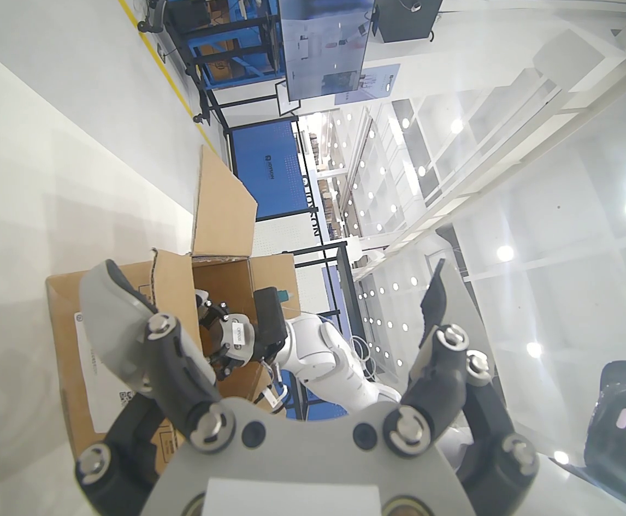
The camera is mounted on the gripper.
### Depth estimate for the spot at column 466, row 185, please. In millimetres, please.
4400 mm

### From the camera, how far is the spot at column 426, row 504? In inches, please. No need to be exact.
2 in

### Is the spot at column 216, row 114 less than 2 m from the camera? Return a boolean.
false

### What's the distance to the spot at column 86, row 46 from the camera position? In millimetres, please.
1175 mm

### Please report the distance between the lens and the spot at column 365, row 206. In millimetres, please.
5920 mm

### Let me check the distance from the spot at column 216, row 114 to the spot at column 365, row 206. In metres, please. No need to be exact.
3.65 m

